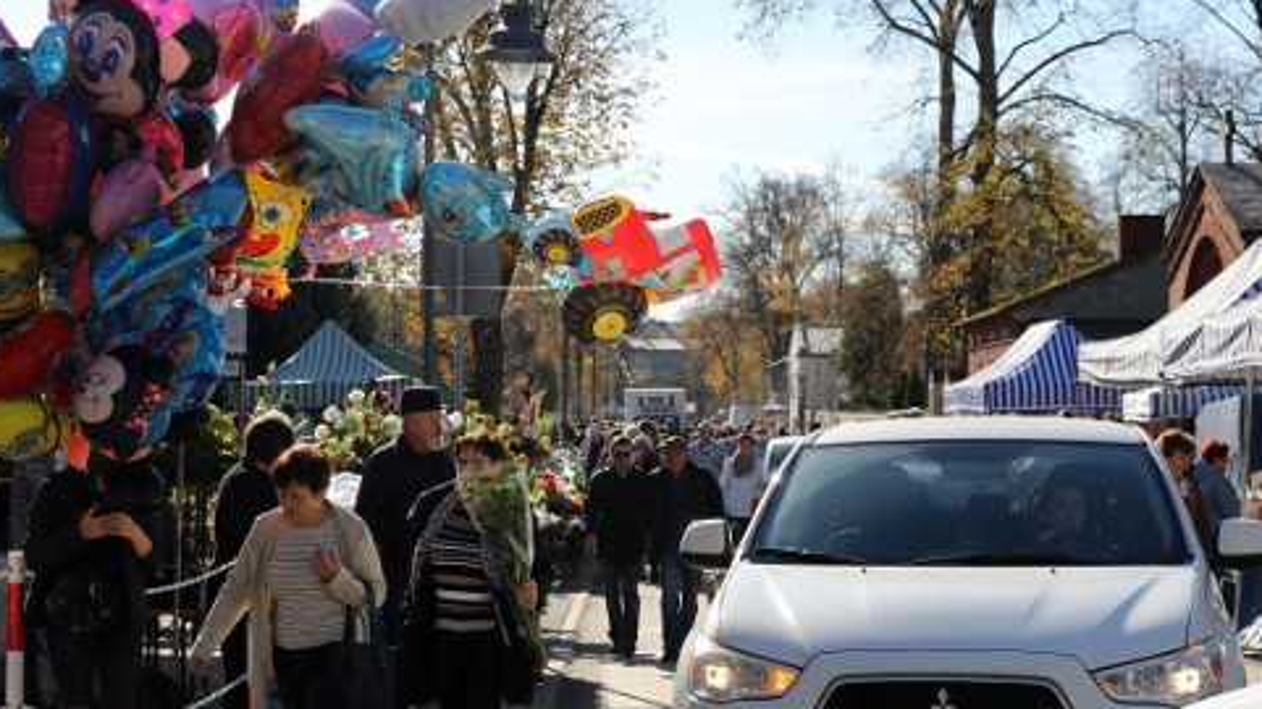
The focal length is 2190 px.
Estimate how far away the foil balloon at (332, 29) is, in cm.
1071.1
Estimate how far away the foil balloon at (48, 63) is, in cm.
942.2
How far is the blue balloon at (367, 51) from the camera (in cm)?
1075.8
